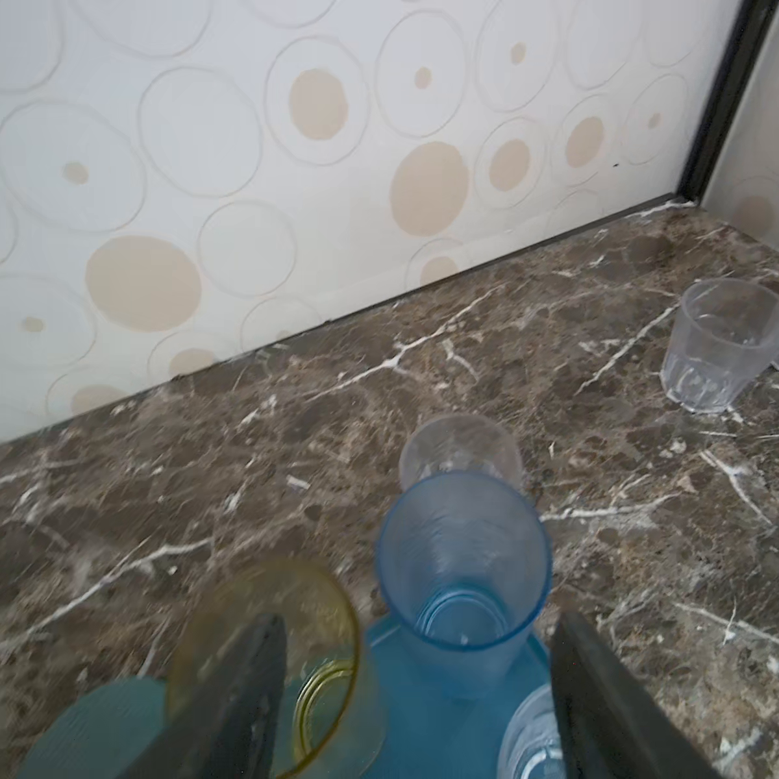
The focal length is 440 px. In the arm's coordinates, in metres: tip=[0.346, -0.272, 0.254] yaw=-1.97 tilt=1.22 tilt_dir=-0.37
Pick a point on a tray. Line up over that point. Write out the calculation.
Tray: at (445, 734)
Where the gripper would land: (447, 765)
Gap right in the picture ≈ -0.001 m
Gap up in the picture ≈ 0.014 m
Picture right, in the arm's axes = (cos(yaw), sin(yaw)) = (cos(-1.97), sin(-1.97)) = (-0.389, -0.921)
Picture up, in the arm's axes = (-sin(yaw), cos(yaw)) = (0.921, -0.389)
Move = gap right * picture right + gap up * picture up = -0.001 * (-0.389, -0.921) + 0.014 * (0.921, -0.389) = (0.013, -0.005) m
Target = tip + move = (0.346, -0.272) + (0.013, -0.005) = (0.359, -0.277) m
Length of the move = sqrt(0.013^2 + (-0.005)^2) = 0.014 m
Lined up before moving (within 0.02 m)? 0.014 < 0.02, so yes
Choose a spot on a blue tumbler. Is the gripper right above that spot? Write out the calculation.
Blue tumbler: at (436, 523)
Where the gripper would land: (447, 765)
Gap right in the picture ≈ 0.002 m
Gap up in the picture ≈ 0.091 m
Picture right, in the arm's axes = (cos(yaw), sin(yaw)) = (cos(-1.97), sin(-1.97)) = (-0.389, -0.921)
Picture up, in the arm's axes = (-sin(yaw), cos(yaw)) = (0.921, -0.389)
Move = gap right * picture right + gap up * picture up = 0.002 * (-0.389, -0.921) + 0.091 * (0.921, -0.389) = (0.083, -0.037) m
Target = tip + move = (0.346, -0.272) + (0.083, -0.037) = (0.429, -0.309) m
Length of the move = sqrt(0.083^2 + (-0.037)^2) = 0.091 m
Lined up (within 0.02 m)? 0.091 >= 0.02, so no
